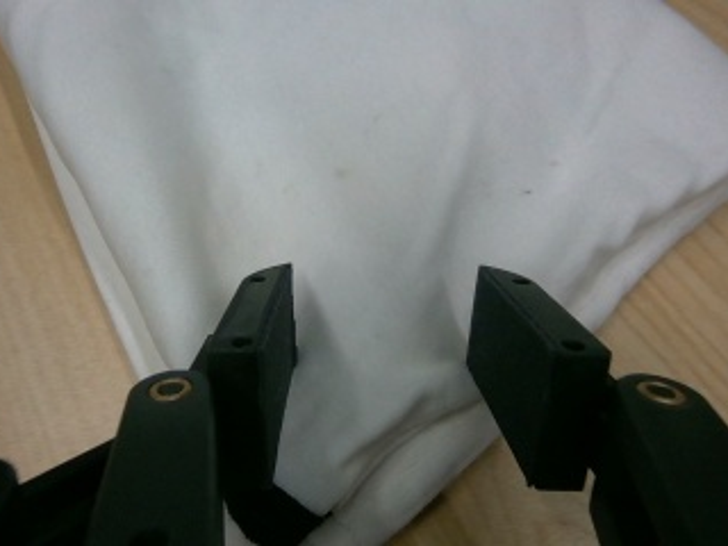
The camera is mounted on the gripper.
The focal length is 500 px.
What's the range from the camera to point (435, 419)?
9.1cm
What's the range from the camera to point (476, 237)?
11.1cm
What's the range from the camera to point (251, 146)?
12.1cm
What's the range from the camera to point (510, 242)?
11.1cm
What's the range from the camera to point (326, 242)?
10.6cm
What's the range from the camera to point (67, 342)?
10.9cm
